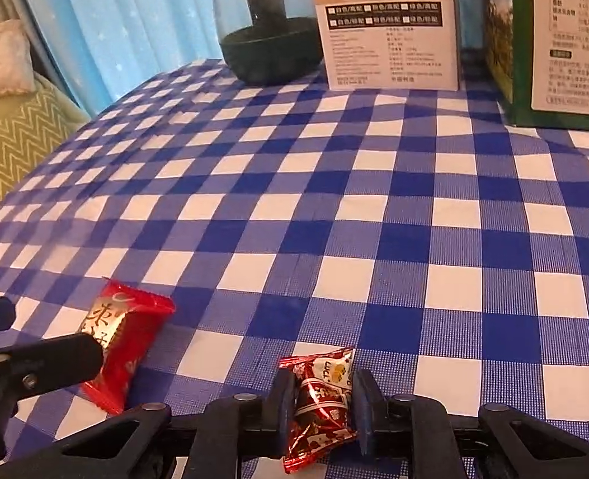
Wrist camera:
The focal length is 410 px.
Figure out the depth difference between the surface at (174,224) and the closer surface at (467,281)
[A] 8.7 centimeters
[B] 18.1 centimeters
[A] 8.7 centimeters
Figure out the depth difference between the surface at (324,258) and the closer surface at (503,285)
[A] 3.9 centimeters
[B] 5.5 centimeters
[A] 3.9 centimeters
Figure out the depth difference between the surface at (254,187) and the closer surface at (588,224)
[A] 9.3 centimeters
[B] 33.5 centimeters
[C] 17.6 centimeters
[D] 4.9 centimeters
[A] 9.3 centimeters
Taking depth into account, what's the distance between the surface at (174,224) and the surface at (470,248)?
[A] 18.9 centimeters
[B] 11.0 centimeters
[A] 18.9 centimeters
